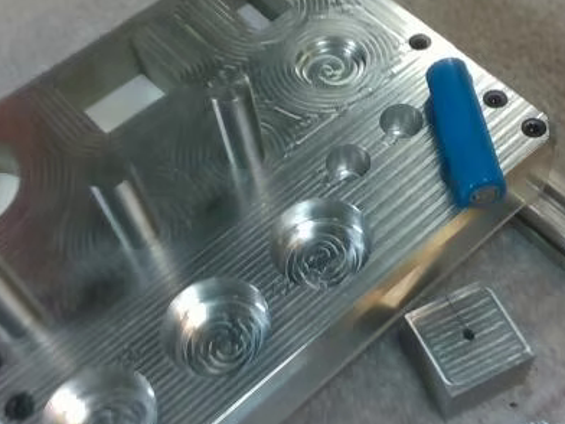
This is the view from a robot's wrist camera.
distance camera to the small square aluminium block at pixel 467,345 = 34.4 centimeters
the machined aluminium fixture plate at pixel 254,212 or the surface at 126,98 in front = the machined aluminium fixture plate at pixel 254,212
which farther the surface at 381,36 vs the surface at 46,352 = the surface at 381,36
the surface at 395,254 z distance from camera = 33.9 centimeters
